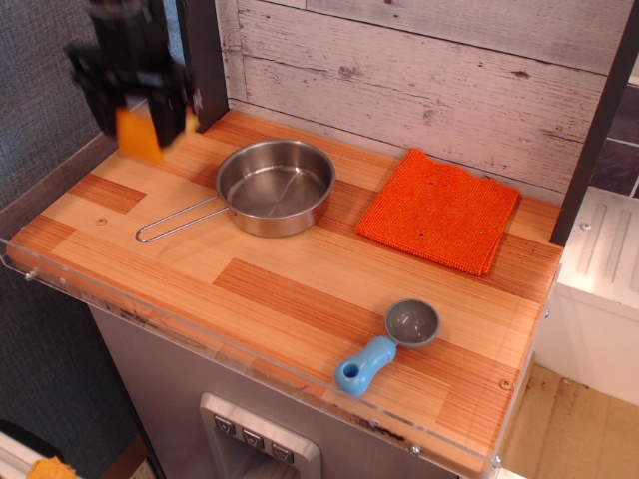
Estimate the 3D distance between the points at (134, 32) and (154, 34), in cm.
2.4
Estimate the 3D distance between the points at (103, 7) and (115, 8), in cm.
0.8
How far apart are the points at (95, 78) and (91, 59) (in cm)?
1.7
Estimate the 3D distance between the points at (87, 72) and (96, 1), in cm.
6.7
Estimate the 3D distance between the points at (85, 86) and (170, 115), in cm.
6.7
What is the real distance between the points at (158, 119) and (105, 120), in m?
0.050
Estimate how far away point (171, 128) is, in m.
0.438
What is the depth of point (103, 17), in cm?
38.0
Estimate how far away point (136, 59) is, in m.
0.409
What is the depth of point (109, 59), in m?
0.414
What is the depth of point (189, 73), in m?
0.413
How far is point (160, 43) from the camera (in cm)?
43.1
